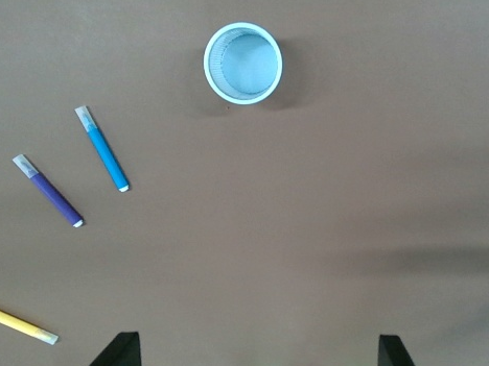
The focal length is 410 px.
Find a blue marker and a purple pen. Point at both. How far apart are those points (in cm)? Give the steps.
Blue marker: pixel (96, 138), depth ≈ 58.0 cm
Purple pen: pixel (39, 179), depth ≈ 59.7 cm
Difference across the image ≈ 11.2 cm
Depth difference = 59.7 - 58.0 = 1.7 cm
Total distance = √(difference across the image² + depth difference²) = √(11.2² + 1.7²) = 11.3 cm
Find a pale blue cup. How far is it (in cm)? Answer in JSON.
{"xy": [242, 63], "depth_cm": 55.0}
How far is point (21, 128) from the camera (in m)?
0.583
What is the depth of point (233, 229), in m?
0.630
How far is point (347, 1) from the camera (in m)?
0.529
